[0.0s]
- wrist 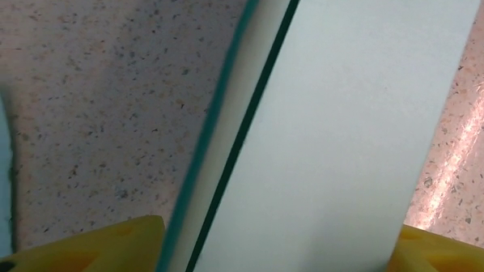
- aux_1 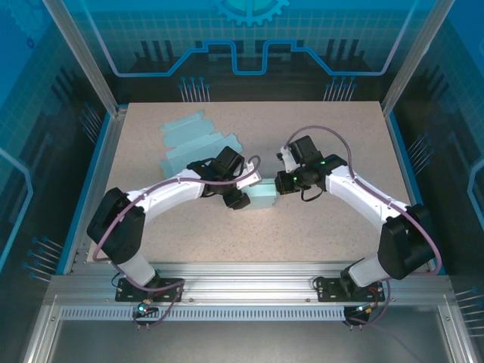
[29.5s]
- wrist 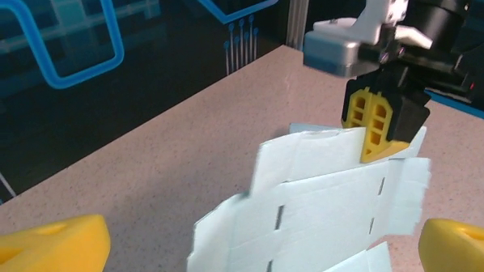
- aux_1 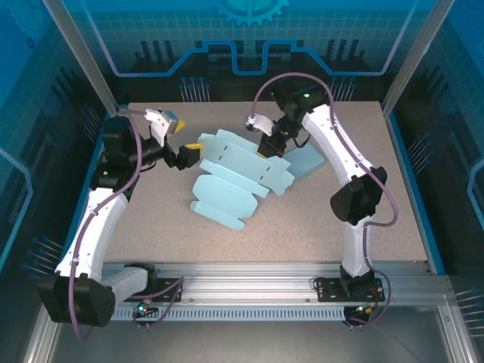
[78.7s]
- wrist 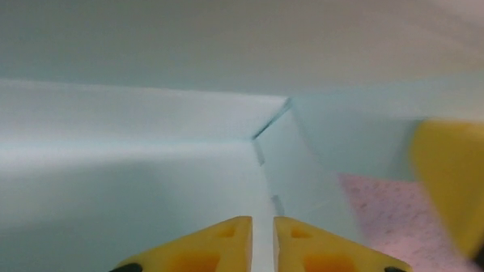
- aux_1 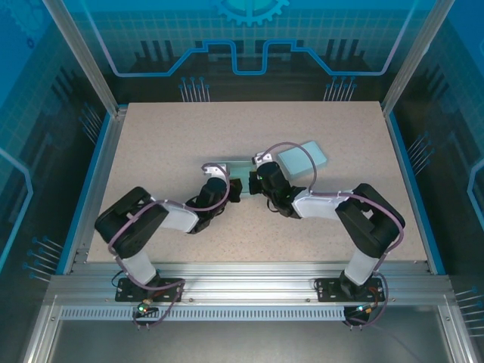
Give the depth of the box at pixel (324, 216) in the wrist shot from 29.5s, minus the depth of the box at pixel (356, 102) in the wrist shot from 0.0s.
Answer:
18.9 centimetres
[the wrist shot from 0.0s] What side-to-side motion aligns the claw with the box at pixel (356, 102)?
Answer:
right 2.0 centimetres
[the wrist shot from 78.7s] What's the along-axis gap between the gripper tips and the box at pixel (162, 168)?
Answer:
6.0 centimetres
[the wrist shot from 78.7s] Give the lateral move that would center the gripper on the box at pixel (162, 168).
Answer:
left 5.0 centimetres
